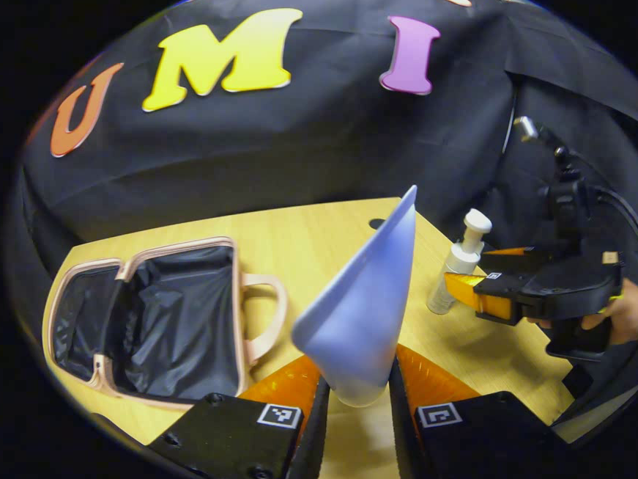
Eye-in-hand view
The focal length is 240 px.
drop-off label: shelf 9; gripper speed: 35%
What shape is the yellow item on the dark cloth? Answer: It is shaped like a capital letter M.
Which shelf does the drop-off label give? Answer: The drop-off label gives shelf 9.
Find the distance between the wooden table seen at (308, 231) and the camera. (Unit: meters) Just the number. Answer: 0.512
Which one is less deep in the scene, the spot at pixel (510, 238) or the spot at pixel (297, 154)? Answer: spot at pixel (297, 154)
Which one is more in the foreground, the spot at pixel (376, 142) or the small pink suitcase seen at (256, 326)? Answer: small pink suitcase seen at (256, 326)
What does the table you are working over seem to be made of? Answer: It seems to be made of light-coloured wood.
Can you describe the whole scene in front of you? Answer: My gripper is holding a thin, pale bluish-white item above a light wooden table, with an open pink-trimmed case on the left and a pump bottle on the right. Another gripper, with a hand behind it, is beside the bottle. Behind the table hangs a dark cloth with large colourful letters on it.
